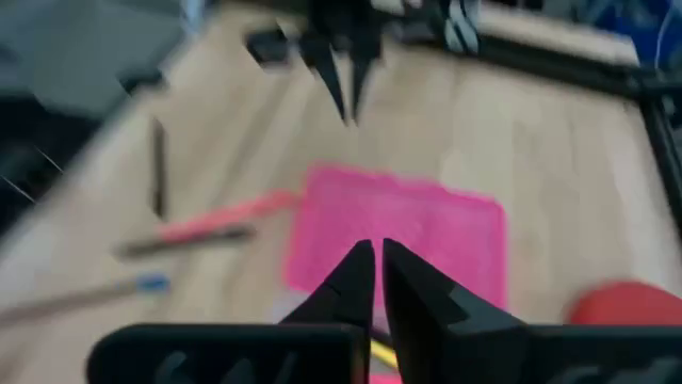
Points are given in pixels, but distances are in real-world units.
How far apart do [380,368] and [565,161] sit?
35.7 cm

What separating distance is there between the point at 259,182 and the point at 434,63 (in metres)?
0.333

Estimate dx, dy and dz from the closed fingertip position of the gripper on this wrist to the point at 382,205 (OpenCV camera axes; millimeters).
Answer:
(33, -5, 285)

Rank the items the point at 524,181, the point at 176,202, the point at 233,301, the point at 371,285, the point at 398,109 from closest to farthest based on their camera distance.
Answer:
1. the point at 371,285
2. the point at 233,301
3. the point at 176,202
4. the point at 524,181
5. the point at 398,109

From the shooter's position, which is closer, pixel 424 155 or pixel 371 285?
pixel 371 285

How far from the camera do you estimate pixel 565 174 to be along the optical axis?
17.37 inches

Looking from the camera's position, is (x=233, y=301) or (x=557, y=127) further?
(x=557, y=127)

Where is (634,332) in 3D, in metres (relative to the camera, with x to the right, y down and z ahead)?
(0.030, 0.014, 0.035)

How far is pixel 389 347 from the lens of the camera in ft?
1.018

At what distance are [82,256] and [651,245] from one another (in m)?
0.616

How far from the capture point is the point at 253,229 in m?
0.368

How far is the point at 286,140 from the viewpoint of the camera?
1.428 ft

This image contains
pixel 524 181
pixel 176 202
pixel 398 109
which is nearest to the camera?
pixel 176 202

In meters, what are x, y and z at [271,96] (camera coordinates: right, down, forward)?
(-0.099, -0.132, 0.472)

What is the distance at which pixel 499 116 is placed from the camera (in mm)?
487

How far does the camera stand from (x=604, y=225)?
1.330ft

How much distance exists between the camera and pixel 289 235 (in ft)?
1.209

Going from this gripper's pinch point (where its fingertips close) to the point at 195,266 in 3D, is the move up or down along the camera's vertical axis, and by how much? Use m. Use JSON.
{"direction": "down", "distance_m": 0.054}

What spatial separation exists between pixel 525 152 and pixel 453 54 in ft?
0.664

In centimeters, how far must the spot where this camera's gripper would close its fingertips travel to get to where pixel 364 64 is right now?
24.8

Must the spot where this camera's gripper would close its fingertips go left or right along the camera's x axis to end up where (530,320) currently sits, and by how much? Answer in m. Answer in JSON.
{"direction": "right", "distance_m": 0.175}

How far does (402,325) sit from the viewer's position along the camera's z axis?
8.2 cm

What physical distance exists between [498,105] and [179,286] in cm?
46.9

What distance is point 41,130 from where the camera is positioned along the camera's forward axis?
373mm

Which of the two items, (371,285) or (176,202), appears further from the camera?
(176,202)

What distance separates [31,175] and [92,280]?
0.124 metres

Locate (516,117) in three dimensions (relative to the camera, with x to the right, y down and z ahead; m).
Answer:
(0.245, -0.107, 0.488)
